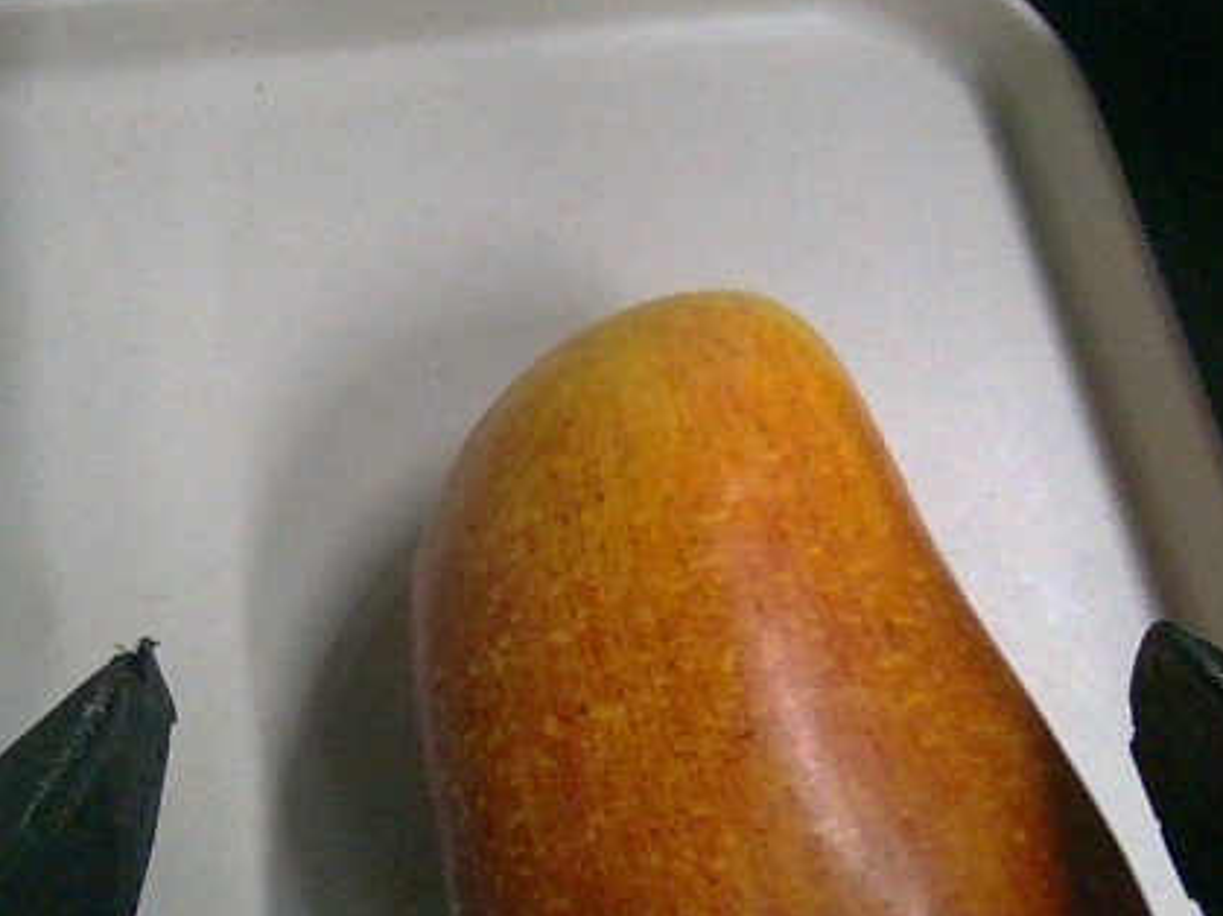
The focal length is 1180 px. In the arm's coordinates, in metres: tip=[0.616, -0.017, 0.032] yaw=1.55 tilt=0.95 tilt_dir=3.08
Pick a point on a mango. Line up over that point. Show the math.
Mango: pixel (760, 730)
Going straight down, the gripper lands at: (643, 697)
Offset right in the image ≈ 0.008 m
Offset up in the image ≈ -0.005 m
Image right, in the arm's axes = (cos(yaw), sin(yaw)) = (cos(1.55), sin(1.55)) = (0.021, 1.000)
Image up, in the arm's axes = (-sin(yaw), cos(yaw)) = (-1.000, 0.021)
Move = offset right × image right + offset up × image up = 0.008 × (0.021, 1.000) + (-0.005) × (-1.000, 0.021) = (0.005, 0.008) m
New position = tip + move = (0.616, -0.017) + (0.005, 0.008) = (0.621, -0.009) m
Length of the move = √(0.005² + 0.008²) = 0.009 m
Lined up before moving (within 0.02 m)? 0.009 < 0.02, so yes
